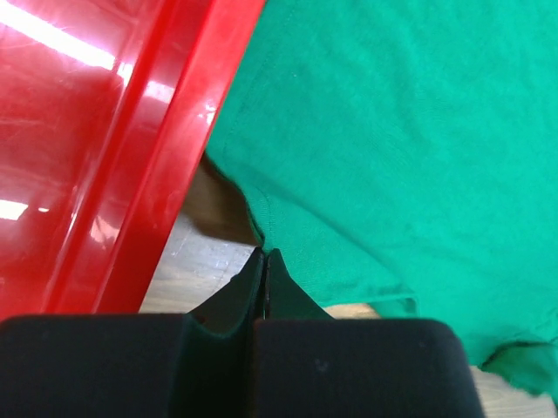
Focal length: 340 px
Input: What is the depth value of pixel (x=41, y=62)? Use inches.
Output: 5.2
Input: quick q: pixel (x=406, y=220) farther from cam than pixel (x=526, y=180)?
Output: no
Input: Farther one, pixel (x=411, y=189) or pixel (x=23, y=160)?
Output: pixel (x=411, y=189)
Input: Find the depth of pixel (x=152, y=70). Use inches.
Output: 5.9
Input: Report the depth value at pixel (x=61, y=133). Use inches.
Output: 5.6
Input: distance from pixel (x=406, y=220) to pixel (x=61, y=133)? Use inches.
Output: 8.9
